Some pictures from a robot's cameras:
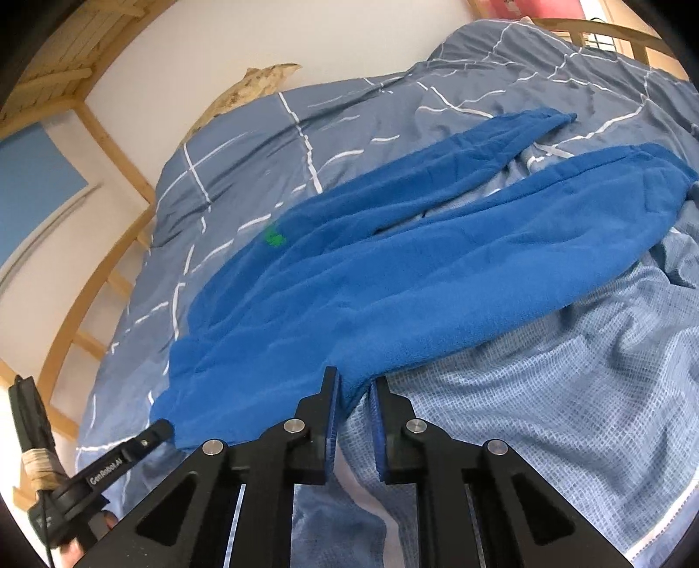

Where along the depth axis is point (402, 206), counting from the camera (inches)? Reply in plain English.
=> About 9.8 inches.
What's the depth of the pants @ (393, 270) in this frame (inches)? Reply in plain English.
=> It's about 7.7 inches away.
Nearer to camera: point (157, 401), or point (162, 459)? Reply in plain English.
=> Point (162, 459), by the look of it.
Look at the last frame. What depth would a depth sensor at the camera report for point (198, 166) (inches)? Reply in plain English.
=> Point (198, 166) sits about 24.6 inches away.
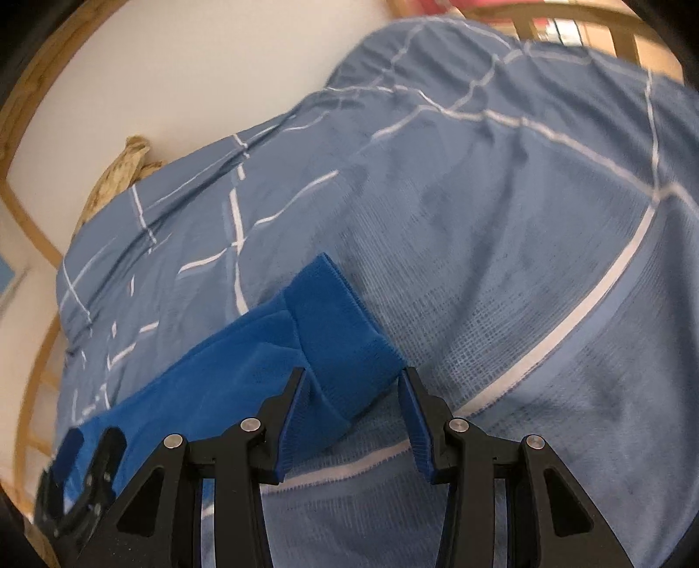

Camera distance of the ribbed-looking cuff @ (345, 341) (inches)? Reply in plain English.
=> The ribbed-looking cuff @ (345, 341) sits about 5.1 inches away.
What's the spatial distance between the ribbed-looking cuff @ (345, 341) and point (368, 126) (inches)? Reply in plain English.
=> Estimated: 12.8 inches.
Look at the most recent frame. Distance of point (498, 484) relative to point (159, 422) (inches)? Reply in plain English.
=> Close to 9.6 inches.
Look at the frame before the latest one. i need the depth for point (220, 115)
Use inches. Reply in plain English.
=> Around 24.0 inches.
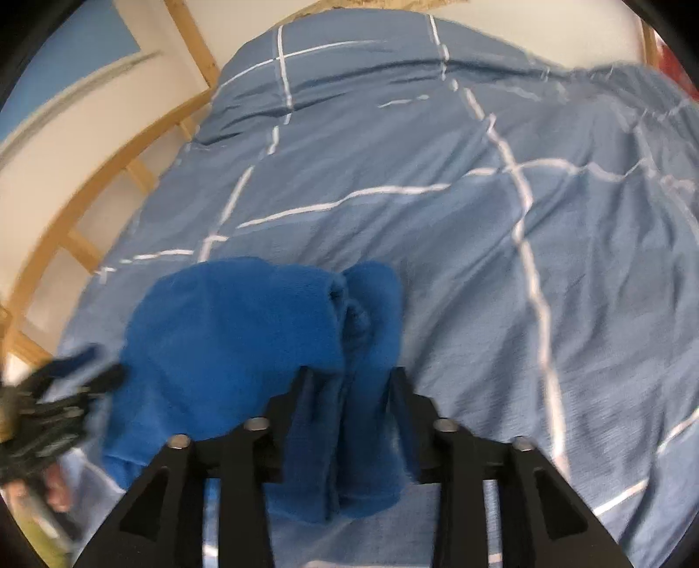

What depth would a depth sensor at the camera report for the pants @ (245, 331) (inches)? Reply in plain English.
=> The pants @ (245, 331) sits about 5.3 inches away.
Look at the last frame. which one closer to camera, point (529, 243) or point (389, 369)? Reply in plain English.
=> Point (389, 369) is nearer.
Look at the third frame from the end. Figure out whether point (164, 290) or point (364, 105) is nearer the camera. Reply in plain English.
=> Point (164, 290), I think.
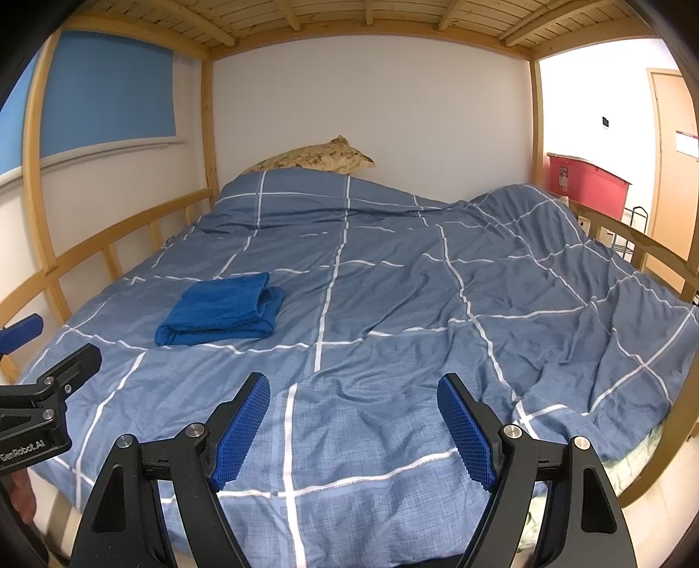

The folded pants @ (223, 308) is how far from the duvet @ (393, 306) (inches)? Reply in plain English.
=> Looks like 13.0 inches.
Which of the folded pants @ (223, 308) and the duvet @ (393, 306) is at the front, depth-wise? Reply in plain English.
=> Should be the folded pants.
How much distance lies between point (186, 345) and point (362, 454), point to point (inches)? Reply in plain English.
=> roughly 14.7 inches
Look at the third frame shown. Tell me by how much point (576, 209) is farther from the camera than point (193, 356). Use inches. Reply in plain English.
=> Point (576, 209) sits 1.3 inches further back.
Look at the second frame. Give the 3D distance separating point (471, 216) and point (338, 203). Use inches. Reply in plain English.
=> ~4.9 inches
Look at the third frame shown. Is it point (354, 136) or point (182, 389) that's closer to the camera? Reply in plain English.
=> Point (182, 389) is nearer.
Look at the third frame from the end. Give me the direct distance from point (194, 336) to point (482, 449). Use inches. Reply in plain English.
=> Roughly 9.9 inches.
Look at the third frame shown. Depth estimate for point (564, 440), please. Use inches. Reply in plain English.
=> 4.0 inches.
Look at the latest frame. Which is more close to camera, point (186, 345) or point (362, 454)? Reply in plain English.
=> Point (362, 454) is closer.
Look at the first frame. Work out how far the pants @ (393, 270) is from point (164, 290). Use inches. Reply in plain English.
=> roughly 20.6 inches
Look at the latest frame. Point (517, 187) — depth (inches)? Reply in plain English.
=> 42.4 inches from the camera.
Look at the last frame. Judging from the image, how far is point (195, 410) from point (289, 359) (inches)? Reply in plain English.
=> That's roughly 6.7 inches.
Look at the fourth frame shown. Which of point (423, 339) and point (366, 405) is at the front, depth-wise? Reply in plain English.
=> Point (366, 405) is the nearer one.
